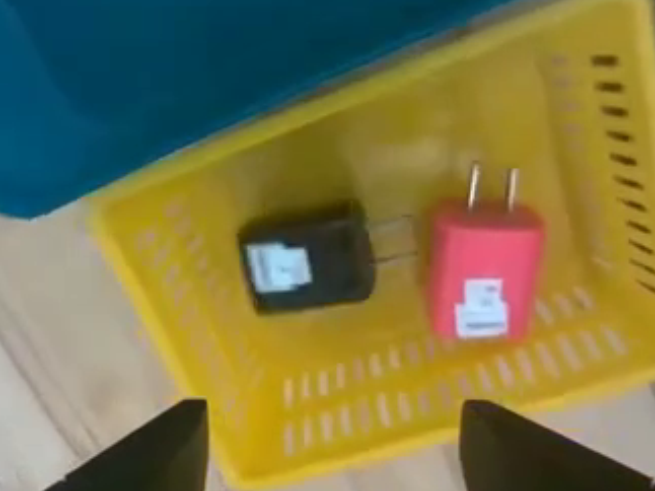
Can you tell how far the red block at x=485, y=278 is from the camera? No need to be exact.
=> ~21 cm
In order to align with the red block at x=485, y=278, should the arm translate left or right?
=> Right
